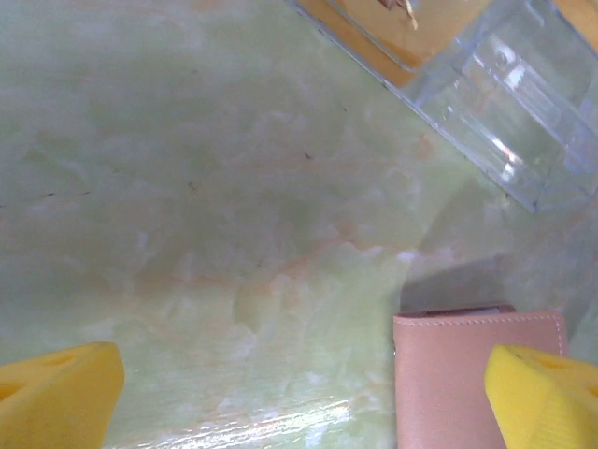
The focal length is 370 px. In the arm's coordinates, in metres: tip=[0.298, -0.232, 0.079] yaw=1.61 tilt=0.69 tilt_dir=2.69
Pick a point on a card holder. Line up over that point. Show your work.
Card holder: at (467, 374)
Going straight down, the gripper lands at: (249, 306)
Error right in the picture ≈ 0.096 m
Error up in the picture ≈ -0.032 m
Picture right, in the arm's axes = (cos(yaw), sin(yaw)) = (cos(1.61), sin(1.61)) = (-0.039, 0.999)
Picture up, in the arm's axes = (-sin(yaw), cos(yaw)) = (-0.999, -0.039)
Move = error right × picture right + error up × picture up = 0.096 × (-0.039, 0.999) + (-0.032) × (-0.999, -0.039) = (0.028, 0.097) m
Goal = tip + move = (0.298, -0.232) + (0.028, 0.097) = (0.326, -0.135) m
Distance to move = √(0.028² + 0.097²) = 0.101 m
Lined up before the move (within 0.02 m)? 0.101 ≥ 0.02, so no
